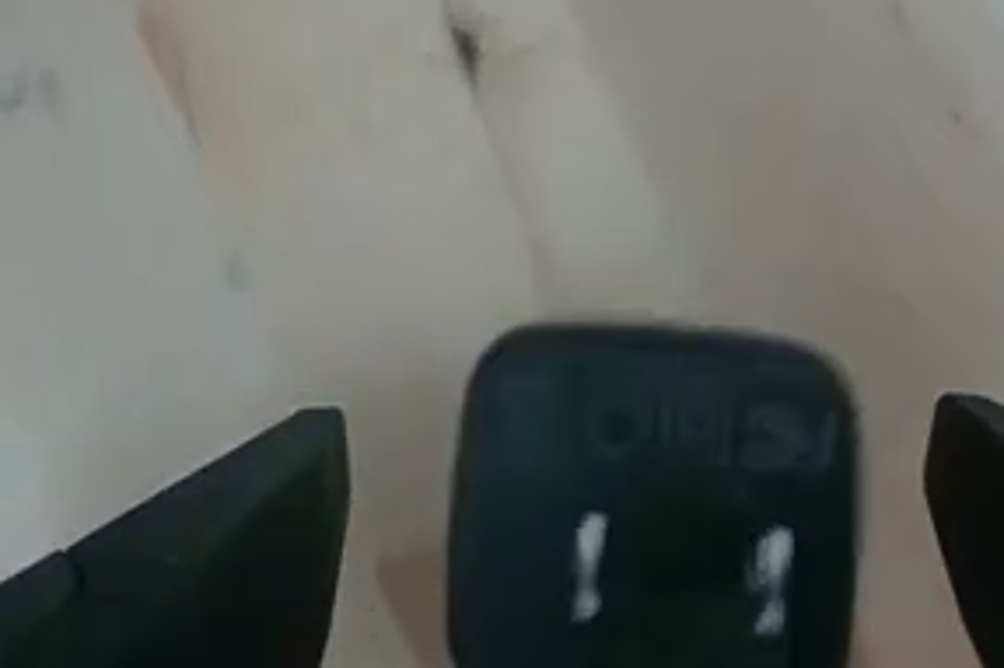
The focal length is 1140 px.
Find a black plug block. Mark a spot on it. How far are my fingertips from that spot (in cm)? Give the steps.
Where the fingertips would meet: at (655, 444), depth: about 11.0 cm
Black plug block: at (648, 522), depth: about 8.8 cm
Forward = object depth - fingertip depth = 8.8 - 11.0 = -2.2 cm
Right of the fingertips: about -0.2 cm
Down from the fingertips: about 0.2 cm
Straight-line distance = sqrt(forward^2 + right^2 + down^2) = sqrt((-2.2)^2 + (-0.2)^2 + 0.2^2) = 2.2 cm
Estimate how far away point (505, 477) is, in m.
0.089
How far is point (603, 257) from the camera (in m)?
0.129
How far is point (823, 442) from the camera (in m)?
0.089
